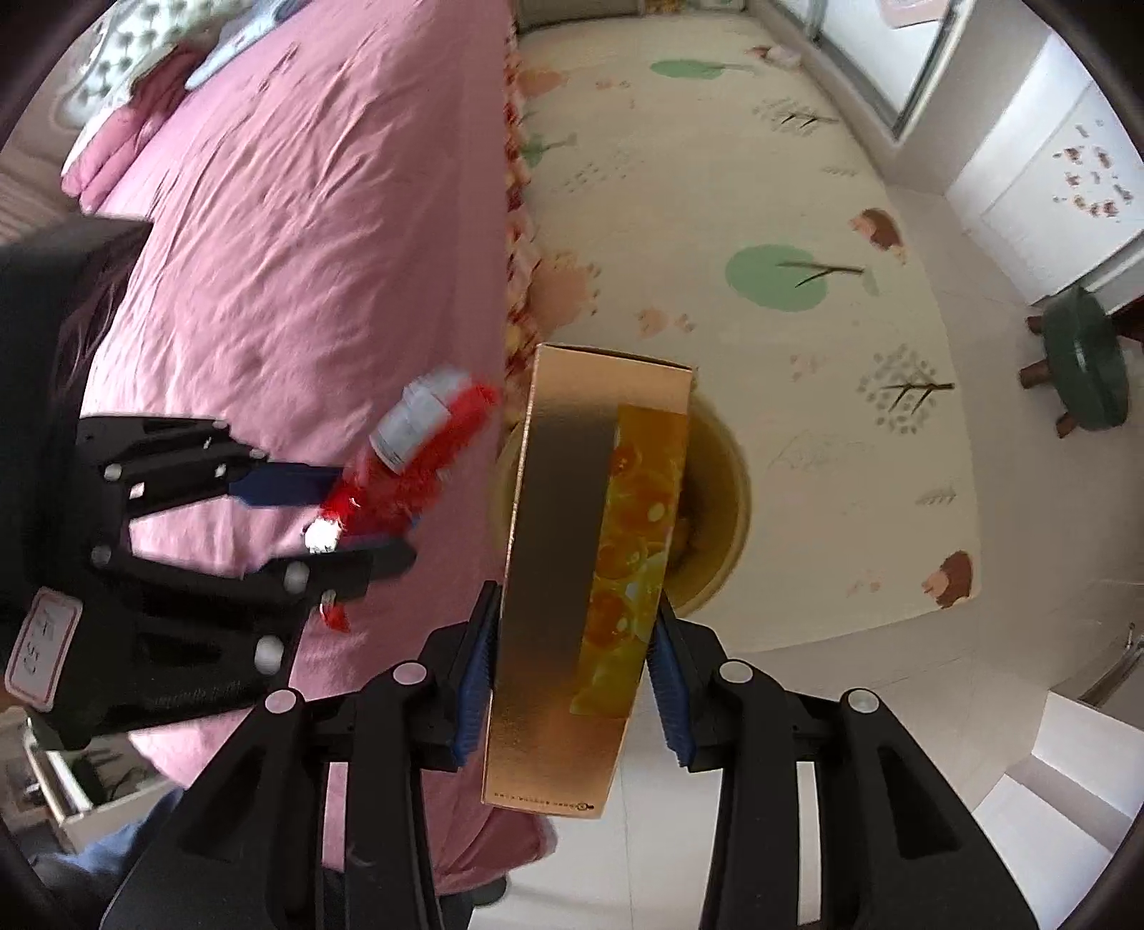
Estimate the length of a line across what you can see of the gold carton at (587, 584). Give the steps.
Real size ≈ 3.5 cm
Opposite edges: (507, 572), (659, 595)
Size in the image = √((659 − 507)² + (595 − 572)²) = 154 px
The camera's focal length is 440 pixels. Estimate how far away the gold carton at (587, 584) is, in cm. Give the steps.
Depth = focal length × real size ÷ size in the image = 440 × 3.5 ÷ 154 = 10.0 cm
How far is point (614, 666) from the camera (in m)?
0.095
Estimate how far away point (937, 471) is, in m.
0.629
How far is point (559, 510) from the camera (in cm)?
9.5
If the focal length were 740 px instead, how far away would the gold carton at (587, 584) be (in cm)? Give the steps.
Depth = focal length × real size ÷ size in the image = 740 × 3.5 ÷ 154 = 16.8 cm
